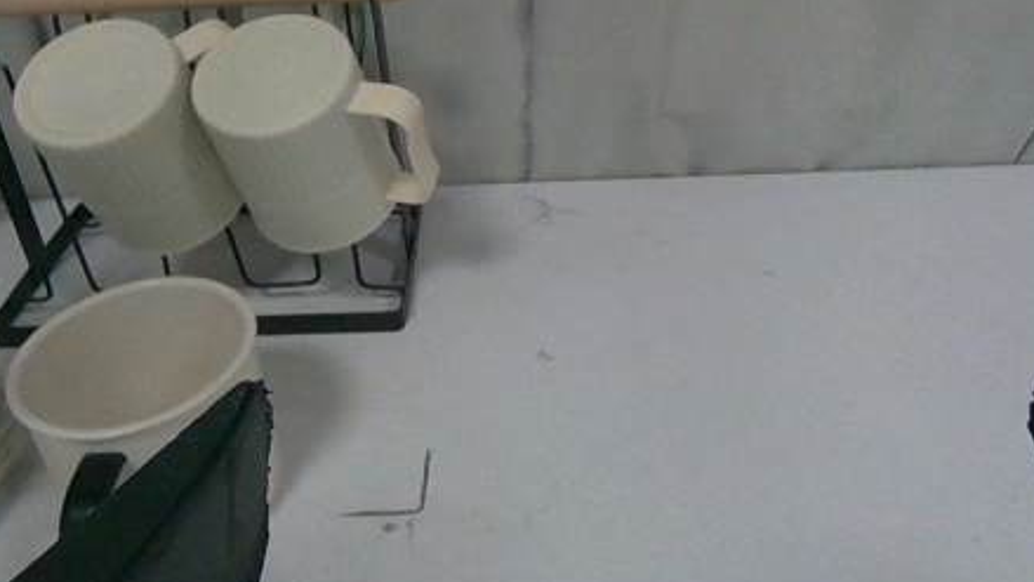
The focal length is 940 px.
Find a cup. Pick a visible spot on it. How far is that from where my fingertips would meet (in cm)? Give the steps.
Where the fingertips would meet: pixel (611, 387), depth ≈ 10.0 cm
Cup: pixel (126, 368), depth ≈ 41.8 cm
Ahead = object depth − fingertip depth = 41.8 − 10.0 = 31.8 cm
Right of the fingertips ≈ -19.2 cm
Down from the fingertips ≈ 6.4 cm
Total distance = √(ahead² + right² + down²) = √(31.8² + (-19.2)² + 6.4²) = 37.7 cm
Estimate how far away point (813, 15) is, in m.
0.557
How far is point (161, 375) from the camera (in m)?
0.429
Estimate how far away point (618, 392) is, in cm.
46.6
